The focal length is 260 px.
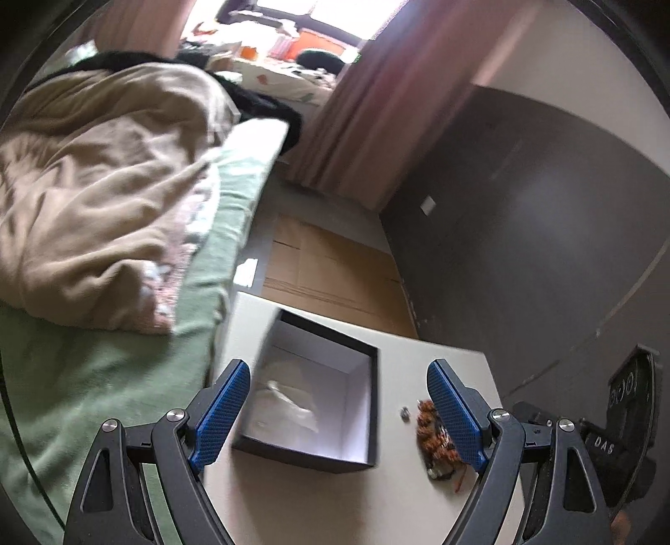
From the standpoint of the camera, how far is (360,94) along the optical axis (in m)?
1.065

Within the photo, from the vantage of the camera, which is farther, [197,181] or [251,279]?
[251,279]

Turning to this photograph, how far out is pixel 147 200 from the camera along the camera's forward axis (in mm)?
236

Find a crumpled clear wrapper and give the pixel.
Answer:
(289, 402)

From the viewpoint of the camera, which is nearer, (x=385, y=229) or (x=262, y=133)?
(x=262, y=133)

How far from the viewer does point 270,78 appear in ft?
3.437

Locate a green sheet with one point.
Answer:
(84, 398)

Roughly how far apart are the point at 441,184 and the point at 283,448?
1371 mm

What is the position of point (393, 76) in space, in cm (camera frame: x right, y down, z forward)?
(30.4, -114.8, 99.9)

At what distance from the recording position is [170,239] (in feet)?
0.799

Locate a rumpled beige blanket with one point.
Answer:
(96, 201)

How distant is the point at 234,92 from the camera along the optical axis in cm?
68.6

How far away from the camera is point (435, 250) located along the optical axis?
1.134 m

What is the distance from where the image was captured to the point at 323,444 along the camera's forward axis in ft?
0.673

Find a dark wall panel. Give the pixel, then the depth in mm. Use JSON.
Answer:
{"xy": [545, 251], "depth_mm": 623}

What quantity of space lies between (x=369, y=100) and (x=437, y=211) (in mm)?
706

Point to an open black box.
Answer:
(356, 457)

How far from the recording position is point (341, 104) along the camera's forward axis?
3.609ft

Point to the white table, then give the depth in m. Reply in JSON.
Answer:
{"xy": [408, 370], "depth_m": 0.319}

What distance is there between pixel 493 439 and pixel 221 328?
273 millimetres

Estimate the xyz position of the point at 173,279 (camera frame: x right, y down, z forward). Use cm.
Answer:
(-17.4, -1.3, 23.6)

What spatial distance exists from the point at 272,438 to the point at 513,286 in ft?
2.769

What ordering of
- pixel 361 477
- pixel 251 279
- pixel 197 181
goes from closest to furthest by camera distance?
pixel 361 477 < pixel 197 181 < pixel 251 279
